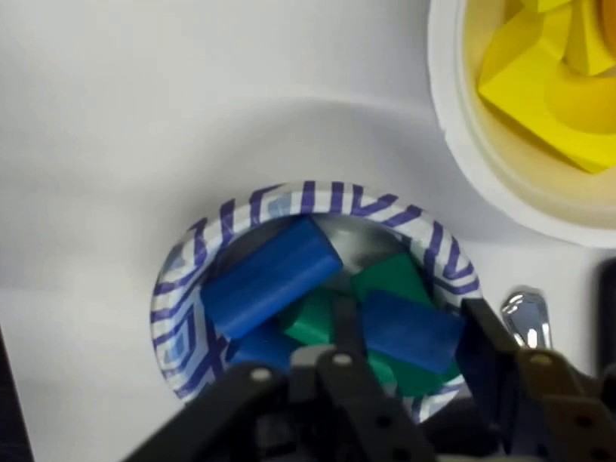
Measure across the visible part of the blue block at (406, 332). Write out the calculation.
Real span ≈ 1.9 cm
Edges: (398, 360), (417, 302)
Span in pixels = √((417 - 398)² + (360 - 302)²) = 61 px
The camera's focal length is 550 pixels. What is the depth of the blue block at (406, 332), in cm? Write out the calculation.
Distance = focal length × real span / span in pixels = 550 × 1.9 / 61 = 17.1 cm
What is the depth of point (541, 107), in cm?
18.9
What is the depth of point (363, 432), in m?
0.094
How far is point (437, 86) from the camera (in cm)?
16.9
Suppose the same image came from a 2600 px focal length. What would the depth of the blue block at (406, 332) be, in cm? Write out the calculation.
Distance = focal length × real span / span in pixels = 2600 × 1.9 / 61 = 81.0 cm
